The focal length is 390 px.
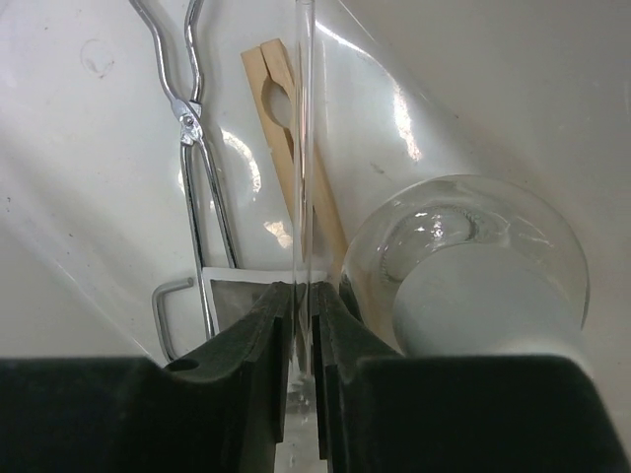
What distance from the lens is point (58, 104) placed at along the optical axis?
17.9 cm

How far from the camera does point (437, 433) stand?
0.098 ft

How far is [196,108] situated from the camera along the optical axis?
0.169m

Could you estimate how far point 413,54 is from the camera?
0.155 metres

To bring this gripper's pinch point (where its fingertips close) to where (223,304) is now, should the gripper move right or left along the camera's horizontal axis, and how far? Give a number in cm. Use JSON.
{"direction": "left", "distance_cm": 3.9}

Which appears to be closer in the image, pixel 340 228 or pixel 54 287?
pixel 340 228

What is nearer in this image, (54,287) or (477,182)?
(477,182)

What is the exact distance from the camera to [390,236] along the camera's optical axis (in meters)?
0.163

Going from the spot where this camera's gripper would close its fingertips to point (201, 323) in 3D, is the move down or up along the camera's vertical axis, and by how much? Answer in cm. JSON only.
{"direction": "down", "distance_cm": 2.3}

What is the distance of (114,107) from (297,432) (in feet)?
0.595

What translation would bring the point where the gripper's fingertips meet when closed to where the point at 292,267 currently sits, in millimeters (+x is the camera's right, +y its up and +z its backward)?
(-6, 6, -30)

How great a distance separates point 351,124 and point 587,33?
0.317 feet

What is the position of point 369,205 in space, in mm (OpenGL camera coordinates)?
(22, 15, -170)

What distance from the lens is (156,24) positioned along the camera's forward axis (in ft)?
0.537

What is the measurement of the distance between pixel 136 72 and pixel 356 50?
0.097m

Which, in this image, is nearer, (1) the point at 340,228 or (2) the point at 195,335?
(1) the point at 340,228

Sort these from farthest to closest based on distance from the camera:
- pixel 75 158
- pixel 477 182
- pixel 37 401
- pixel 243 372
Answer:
1. pixel 75 158
2. pixel 477 182
3. pixel 243 372
4. pixel 37 401

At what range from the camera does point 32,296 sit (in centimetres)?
19.0

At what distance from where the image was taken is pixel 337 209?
171mm

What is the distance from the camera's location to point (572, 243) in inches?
6.39

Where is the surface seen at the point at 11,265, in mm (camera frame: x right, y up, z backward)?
(-151, -13, -189)

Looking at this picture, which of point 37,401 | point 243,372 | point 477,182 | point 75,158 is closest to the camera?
point 37,401

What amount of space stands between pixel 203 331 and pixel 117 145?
0.098 meters

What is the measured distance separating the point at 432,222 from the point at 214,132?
0.335 ft

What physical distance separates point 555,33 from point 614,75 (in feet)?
0.093

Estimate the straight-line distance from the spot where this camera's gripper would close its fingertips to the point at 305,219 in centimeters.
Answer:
3.6

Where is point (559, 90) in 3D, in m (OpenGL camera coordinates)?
(0.097, 0.060, -0.154)
